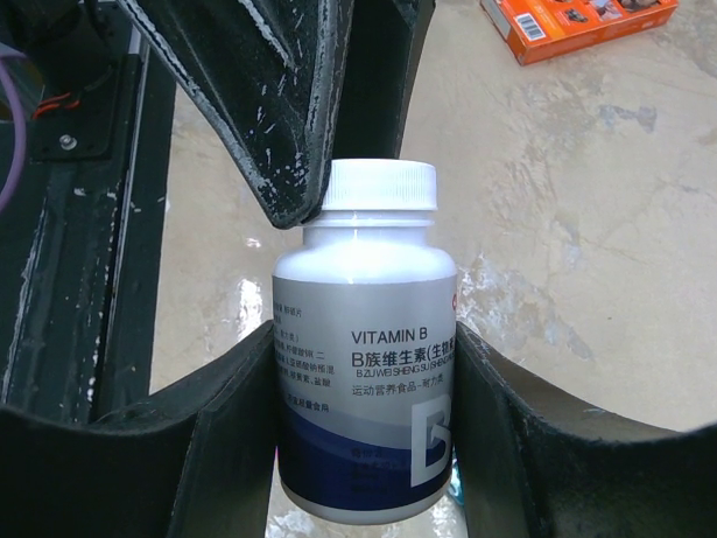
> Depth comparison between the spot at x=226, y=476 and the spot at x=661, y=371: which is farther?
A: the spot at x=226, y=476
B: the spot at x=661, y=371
B
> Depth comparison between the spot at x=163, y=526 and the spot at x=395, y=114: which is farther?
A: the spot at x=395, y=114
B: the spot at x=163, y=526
A
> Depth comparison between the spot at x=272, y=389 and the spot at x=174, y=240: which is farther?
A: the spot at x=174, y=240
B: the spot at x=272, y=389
A
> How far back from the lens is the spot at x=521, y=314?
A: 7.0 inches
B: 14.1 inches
B
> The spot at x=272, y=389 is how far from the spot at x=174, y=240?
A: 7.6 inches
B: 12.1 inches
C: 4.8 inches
B
